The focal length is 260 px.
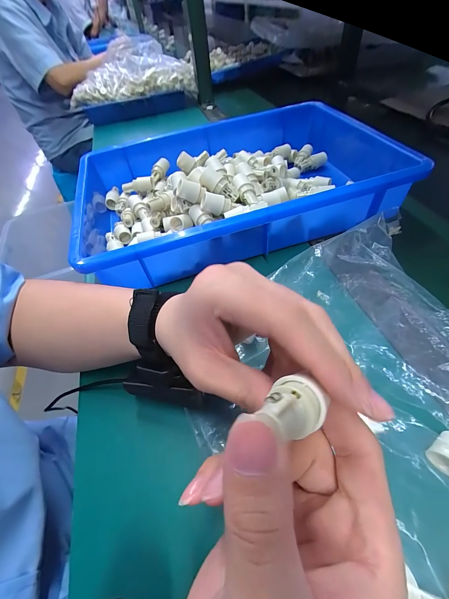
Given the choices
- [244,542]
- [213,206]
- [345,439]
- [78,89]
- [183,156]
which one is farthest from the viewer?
[78,89]

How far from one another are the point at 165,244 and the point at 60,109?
1177 mm

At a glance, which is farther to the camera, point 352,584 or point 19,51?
point 19,51

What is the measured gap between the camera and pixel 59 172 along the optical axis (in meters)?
1.262

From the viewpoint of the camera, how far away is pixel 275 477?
76 millimetres

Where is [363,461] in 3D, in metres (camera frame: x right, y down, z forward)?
(0.059, 0.069, 0.113)

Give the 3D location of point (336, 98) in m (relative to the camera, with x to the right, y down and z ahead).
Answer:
(0.389, -0.701, 0.916)

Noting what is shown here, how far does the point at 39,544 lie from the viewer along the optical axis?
0.636 ft

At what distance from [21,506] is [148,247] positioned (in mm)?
231

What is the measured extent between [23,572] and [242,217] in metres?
0.332

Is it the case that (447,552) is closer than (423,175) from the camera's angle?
Yes

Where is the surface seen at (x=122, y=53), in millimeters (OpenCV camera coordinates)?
(-341, -823, 881)

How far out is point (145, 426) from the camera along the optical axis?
9.38 inches

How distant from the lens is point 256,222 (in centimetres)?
28.4

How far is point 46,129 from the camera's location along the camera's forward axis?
1113mm

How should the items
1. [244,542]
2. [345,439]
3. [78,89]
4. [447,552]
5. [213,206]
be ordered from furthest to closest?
[78,89] → [213,206] → [447,552] → [345,439] → [244,542]

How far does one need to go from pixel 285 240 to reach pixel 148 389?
0.822 ft

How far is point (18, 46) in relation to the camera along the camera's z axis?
908 mm

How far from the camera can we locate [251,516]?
0.238 feet

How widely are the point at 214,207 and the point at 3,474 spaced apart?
302 millimetres

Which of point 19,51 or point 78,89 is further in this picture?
point 19,51

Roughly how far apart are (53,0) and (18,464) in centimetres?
183.5

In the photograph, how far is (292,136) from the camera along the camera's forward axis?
20.49 inches
